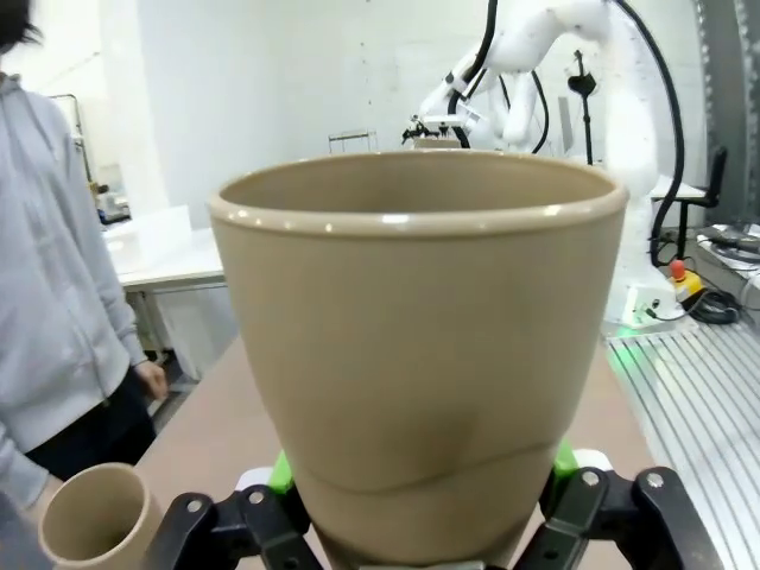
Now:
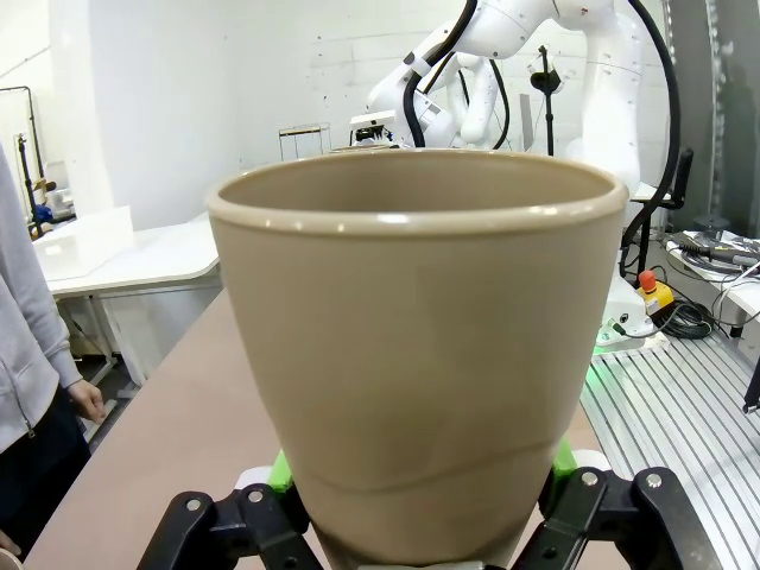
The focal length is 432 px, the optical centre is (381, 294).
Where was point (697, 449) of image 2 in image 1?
[722, 421]
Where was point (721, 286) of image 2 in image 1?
[747, 275]
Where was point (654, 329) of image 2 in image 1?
[684, 314]
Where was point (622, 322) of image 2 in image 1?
[654, 307]
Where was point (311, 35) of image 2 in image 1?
[353, 41]
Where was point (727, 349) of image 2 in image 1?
[753, 334]
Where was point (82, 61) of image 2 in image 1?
[134, 68]
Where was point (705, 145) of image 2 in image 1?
[739, 143]
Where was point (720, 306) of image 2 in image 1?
[746, 294]
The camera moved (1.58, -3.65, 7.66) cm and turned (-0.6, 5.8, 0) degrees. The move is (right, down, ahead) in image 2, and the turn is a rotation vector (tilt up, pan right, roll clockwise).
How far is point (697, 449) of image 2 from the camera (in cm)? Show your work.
Match in image 1: (722, 421)
Lens distortion: too large to triangulate
Depth ~ 50.6 cm
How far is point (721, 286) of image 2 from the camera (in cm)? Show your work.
Match in image 1: (747, 275)
Lens distortion: too large to triangulate
Depth ~ 75.5 cm
